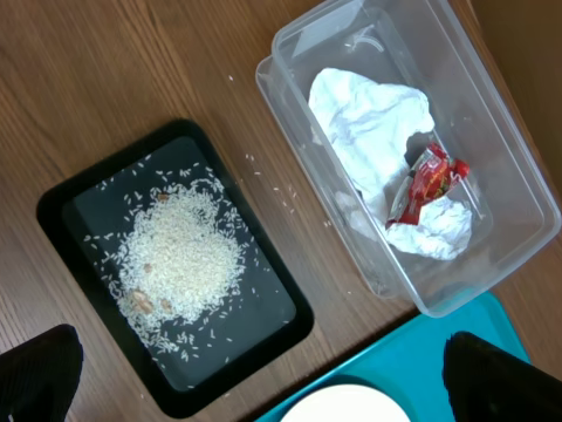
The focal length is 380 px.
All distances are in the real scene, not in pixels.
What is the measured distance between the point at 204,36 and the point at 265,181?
0.180 metres

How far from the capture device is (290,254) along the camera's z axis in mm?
449

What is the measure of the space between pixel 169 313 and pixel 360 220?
23.2cm

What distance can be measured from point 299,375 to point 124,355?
19.9 cm

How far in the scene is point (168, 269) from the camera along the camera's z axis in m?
0.416

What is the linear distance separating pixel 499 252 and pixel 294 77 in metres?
0.302

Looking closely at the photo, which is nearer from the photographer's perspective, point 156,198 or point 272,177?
point 156,198

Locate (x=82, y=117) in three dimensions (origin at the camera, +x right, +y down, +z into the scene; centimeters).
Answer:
(-21.6, -10.1, 40.4)

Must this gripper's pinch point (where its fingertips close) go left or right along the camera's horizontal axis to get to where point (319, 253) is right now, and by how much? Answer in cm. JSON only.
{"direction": "right", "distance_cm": 5.0}

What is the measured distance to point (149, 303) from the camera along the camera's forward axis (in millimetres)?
411

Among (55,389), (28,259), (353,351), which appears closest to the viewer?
(55,389)

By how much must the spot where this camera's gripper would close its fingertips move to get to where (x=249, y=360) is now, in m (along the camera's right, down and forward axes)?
(-0.031, 0.137, 0.338)

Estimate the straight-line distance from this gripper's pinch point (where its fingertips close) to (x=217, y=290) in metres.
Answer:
0.344

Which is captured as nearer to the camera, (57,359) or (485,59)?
(57,359)

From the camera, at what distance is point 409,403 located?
1.558ft

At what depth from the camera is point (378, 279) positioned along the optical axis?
46.5 cm

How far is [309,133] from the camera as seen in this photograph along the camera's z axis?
40.9 cm

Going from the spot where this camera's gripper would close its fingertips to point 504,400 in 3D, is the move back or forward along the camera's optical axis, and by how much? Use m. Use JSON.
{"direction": "back", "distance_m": 0.020}

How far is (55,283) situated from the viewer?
0.393 meters

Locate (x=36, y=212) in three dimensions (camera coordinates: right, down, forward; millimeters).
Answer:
(-259, 2, 390)

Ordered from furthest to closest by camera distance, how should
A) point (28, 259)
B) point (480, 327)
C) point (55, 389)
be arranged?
point (480, 327) > point (28, 259) > point (55, 389)

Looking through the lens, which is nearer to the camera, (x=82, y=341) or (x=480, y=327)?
(x=82, y=341)

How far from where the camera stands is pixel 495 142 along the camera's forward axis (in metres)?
0.419

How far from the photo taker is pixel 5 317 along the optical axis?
0.381m

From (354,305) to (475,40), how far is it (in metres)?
0.387

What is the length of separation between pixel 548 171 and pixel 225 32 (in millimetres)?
470

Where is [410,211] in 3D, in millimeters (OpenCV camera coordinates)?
(138, 1, 413)
